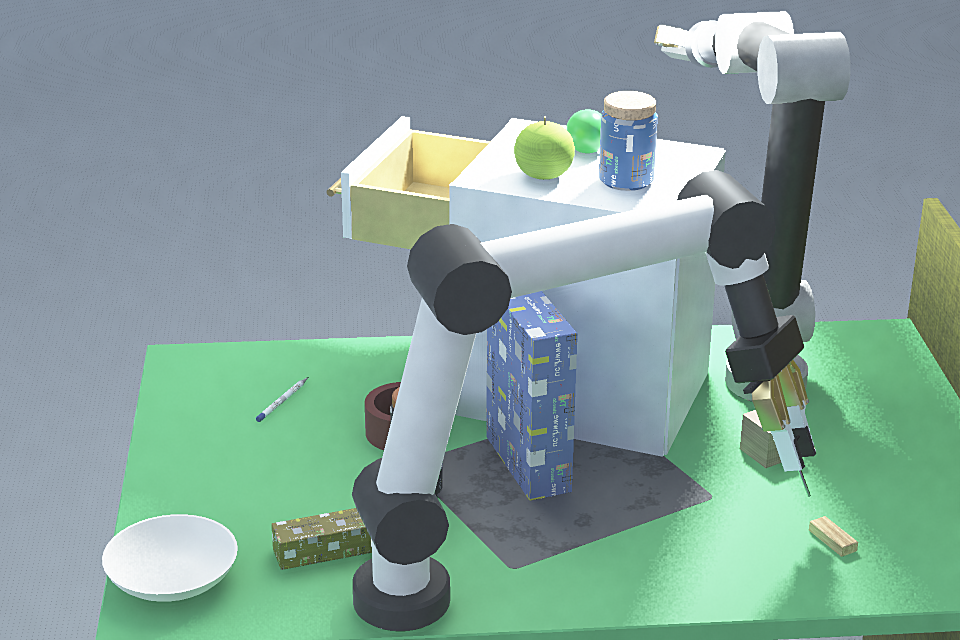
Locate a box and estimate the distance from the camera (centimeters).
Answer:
[533,394], 209.6 centimeters

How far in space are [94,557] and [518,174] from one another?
138.2cm

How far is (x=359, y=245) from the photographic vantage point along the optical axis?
433.1 centimetres

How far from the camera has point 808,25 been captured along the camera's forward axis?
5.793 m

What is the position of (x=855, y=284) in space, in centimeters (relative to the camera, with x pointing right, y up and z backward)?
(89.5, 8.5, -416.0)

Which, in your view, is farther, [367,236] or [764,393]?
[367,236]

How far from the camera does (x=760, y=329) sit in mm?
2030

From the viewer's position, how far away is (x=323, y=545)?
2.046 meters

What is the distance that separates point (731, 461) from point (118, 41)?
3.843 m

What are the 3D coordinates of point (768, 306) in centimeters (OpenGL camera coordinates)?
(33.6, 1.6, -203.1)

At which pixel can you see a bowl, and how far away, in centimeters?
[170, 557], 205.7 centimeters

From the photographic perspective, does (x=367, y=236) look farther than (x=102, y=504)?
No

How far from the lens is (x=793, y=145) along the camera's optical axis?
219.3cm

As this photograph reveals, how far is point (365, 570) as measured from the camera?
198.6 cm

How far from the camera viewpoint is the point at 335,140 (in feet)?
16.129

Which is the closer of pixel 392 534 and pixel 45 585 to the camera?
pixel 392 534

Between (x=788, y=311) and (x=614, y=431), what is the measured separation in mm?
289

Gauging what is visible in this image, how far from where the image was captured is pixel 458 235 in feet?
5.946

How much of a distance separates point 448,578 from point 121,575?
0.379m
